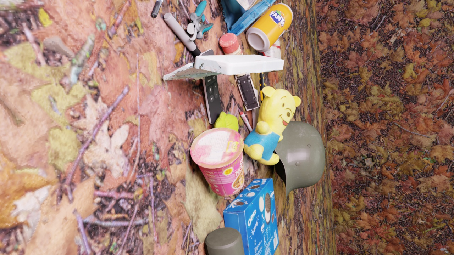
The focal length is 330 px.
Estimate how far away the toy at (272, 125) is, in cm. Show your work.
Edges: (283, 89), (257, 160)
Real span ≈ 20.2 cm
Apparent span = √((283 − 257)² + (160 − 89)²) = 76 px
Distance = focal length × real span / apparent span = 330 × 20.2 / 76 = 87.7 cm
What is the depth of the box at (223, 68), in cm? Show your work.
Edges: (165, 74), (283, 68)
Real span ≈ 20.1 cm
Apparent span = √((283 − 165)² + (74 − 68)²) = 118 px
Distance = focal length × real span / apparent span = 330 × 20.1 / 118 = 56.2 cm
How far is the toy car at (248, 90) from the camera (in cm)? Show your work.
Edges: (242, 75), (253, 109)
Real span ≈ 9.4 cm
Apparent span = √((253 − 242)² + (109 − 75)²) = 36 px
Distance = focal length × real span / apparent span = 330 × 9.4 / 36 = 86.2 cm
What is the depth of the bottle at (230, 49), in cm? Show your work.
Edges: (225, 33), (240, 76)
Real span ≈ 10.6 cm
Apparent span = √((240 − 225)² + (76 − 33)²) = 46 px
Distance = focal length × real span / apparent span = 330 × 10.6 / 46 = 76.0 cm
